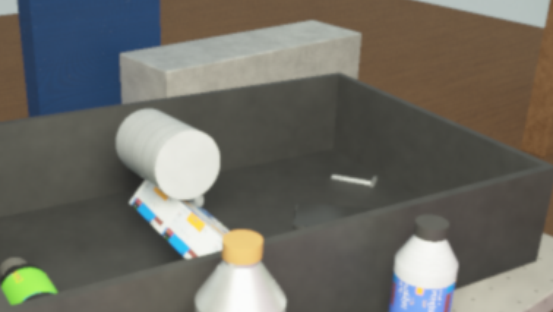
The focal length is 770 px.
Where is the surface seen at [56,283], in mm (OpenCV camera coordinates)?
(-232, 134, 799)

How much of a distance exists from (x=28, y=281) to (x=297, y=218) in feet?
1.146

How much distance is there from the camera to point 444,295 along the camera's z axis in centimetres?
68.9

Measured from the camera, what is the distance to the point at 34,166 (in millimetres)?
933

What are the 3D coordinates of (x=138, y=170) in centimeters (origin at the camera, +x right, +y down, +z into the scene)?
(-14.3, 1.6, 79.1)

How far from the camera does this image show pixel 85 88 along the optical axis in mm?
2465

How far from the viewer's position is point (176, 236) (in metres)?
0.765

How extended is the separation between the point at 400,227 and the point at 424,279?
7.5 cm

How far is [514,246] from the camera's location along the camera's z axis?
0.857 metres

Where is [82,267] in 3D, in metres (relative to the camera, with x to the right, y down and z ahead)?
(-0.212, 0.122, 0.831)

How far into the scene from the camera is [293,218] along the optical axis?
960 millimetres

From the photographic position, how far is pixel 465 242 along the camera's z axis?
0.806 m

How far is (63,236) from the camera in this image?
0.893 m

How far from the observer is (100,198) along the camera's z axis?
0.991 meters
